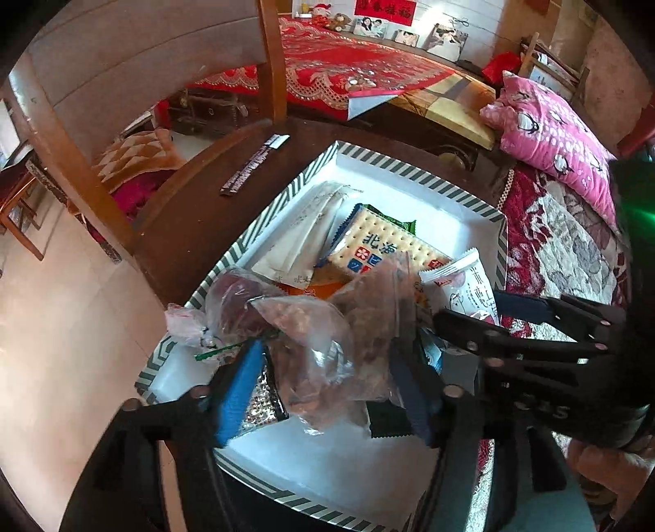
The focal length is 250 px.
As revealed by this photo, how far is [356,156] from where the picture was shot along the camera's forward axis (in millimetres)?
280

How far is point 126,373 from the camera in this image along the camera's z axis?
52.2cm

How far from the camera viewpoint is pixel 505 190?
1.115 feet

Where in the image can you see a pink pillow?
(552,139)

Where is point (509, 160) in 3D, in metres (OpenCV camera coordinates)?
(0.390, -0.245, 0.391)

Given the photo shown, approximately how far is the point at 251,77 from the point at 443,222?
71.1 centimetres

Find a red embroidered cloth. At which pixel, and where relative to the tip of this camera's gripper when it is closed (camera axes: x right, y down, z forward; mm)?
(339, 69), offset (36, -584, 375)

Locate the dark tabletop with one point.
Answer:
(184, 229)

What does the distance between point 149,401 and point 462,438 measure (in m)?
0.19

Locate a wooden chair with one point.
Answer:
(69,163)

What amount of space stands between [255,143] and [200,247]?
0.19 meters

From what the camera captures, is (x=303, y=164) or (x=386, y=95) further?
(x=386, y=95)

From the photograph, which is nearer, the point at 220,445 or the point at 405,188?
the point at 220,445

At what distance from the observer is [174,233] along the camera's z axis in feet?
0.80

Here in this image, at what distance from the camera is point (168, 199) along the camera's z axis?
0.27m

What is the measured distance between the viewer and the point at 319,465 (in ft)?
0.48

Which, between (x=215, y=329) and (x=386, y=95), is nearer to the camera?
(x=215, y=329)

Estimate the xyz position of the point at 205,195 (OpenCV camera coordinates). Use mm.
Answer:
(-148, -97, 272)

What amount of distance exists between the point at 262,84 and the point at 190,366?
1.353ft

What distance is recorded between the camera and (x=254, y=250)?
0.22 meters

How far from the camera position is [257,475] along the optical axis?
0.414 feet
